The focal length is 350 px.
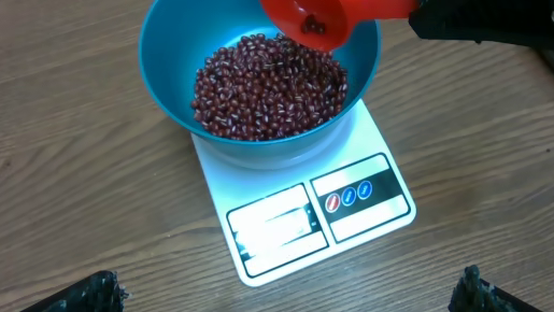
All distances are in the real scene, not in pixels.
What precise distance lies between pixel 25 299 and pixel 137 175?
0.430ft

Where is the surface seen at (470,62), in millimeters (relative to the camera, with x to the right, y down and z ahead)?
(197, -94, 348)

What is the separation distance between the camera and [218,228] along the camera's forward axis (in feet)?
0.983

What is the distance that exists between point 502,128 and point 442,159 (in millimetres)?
69

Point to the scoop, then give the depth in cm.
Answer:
(307, 8), 22.5 cm

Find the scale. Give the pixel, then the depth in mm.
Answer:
(312, 227), 277 mm

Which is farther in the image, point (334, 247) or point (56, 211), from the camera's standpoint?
point (56, 211)

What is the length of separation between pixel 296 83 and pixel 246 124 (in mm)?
55

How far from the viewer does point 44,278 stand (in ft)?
0.961

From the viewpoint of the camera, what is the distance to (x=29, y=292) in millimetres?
289

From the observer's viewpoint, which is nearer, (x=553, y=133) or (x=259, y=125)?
(x=259, y=125)

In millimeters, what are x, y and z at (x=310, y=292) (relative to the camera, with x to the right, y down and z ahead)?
(27, 109, 274)

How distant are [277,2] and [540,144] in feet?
0.887

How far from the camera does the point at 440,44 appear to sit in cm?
35.9

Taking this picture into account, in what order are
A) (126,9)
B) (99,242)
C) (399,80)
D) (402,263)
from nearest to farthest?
(402,263), (99,242), (399,80), (126,9)

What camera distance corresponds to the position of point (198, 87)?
297mm

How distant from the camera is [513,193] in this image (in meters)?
0.294

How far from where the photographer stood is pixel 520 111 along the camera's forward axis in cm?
32.4

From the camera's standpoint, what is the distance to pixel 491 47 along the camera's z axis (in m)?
0.354
